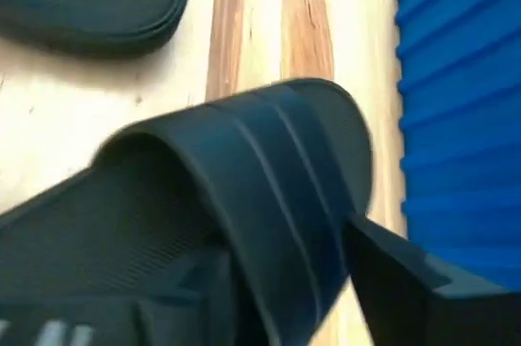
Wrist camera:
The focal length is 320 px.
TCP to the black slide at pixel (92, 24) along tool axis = 36 millimeters
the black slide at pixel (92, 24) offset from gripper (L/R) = Left 77 millimeters
